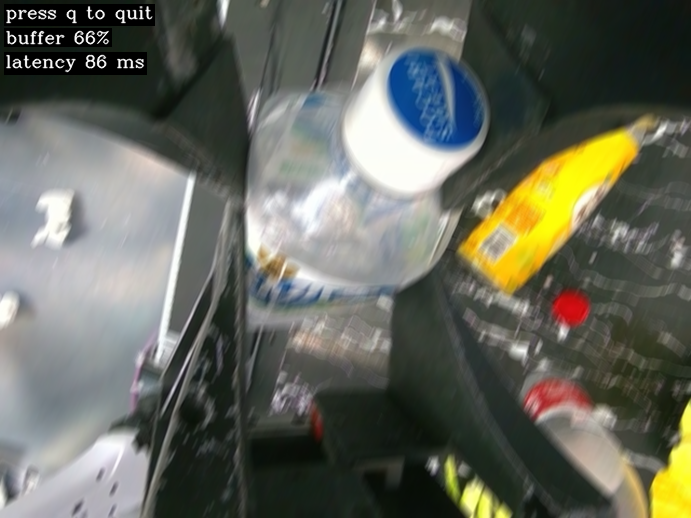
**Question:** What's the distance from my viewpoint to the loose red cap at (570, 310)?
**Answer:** 43 centimeters.

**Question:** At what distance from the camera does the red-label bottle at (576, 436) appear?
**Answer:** 33 centimeters.

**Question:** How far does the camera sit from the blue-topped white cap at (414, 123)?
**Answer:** 9 centimeters.

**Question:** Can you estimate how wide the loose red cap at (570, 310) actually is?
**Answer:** 3 centimeters.

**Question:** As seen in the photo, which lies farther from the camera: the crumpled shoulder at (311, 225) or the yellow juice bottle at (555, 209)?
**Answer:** The yellow juice bottle.

